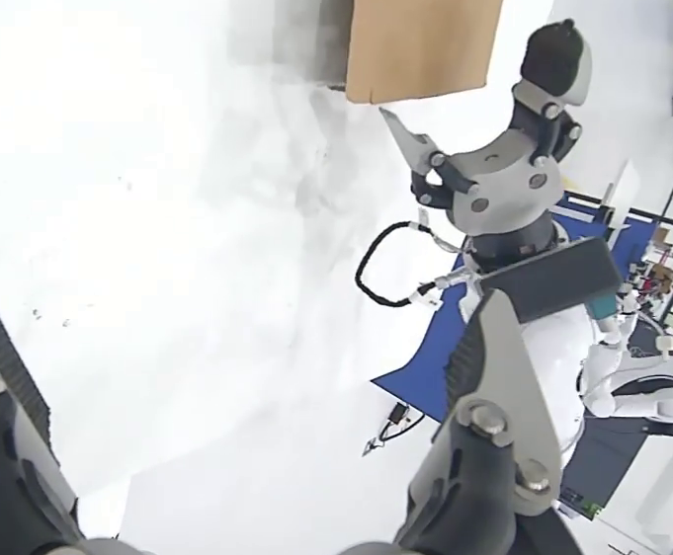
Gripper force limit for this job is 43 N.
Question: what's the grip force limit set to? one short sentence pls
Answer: The gripper force limit is 43 N.

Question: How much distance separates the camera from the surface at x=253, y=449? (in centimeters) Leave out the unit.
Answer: 206.8

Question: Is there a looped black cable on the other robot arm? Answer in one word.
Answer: Yes

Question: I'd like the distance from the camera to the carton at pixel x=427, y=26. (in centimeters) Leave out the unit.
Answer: 32.4

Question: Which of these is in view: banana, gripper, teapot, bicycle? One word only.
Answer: Gripper

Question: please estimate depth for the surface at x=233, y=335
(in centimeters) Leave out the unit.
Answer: 39.9

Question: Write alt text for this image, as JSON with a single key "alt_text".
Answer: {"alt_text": "Wrist camera view of a white surface with a second robot gripper next to a brown cardboard object"}

